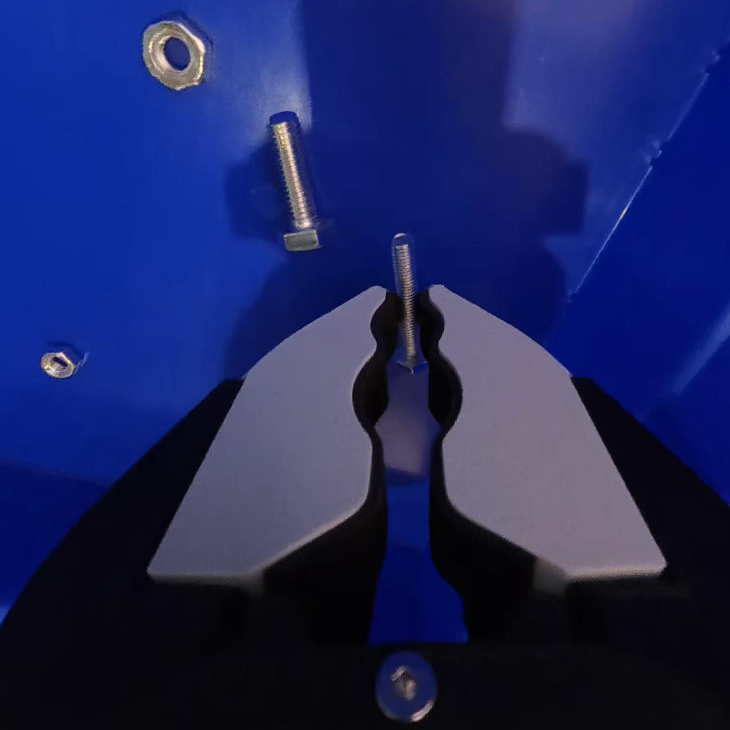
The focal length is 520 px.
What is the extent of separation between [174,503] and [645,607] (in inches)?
2.44

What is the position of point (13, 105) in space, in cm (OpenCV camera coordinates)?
(-8.5, -6.4, 13.1)

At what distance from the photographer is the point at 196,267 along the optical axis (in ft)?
0.506

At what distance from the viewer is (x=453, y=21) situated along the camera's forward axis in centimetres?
11.0

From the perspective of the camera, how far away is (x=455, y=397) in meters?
0.093

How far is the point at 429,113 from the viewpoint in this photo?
123 millimetres

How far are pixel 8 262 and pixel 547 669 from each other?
0.557ft

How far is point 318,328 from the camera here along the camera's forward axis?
11.2cm

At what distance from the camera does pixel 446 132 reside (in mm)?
125

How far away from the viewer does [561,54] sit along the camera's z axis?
11.2 centimetres

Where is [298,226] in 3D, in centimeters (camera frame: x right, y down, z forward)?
(-1.6, -3.6, 13.3)

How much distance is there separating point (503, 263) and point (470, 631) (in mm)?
126

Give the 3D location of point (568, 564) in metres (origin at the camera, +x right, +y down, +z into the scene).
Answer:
(0.026, 0.024, 0.065)

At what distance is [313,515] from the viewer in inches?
2.91

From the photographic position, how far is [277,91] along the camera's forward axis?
0.405ft
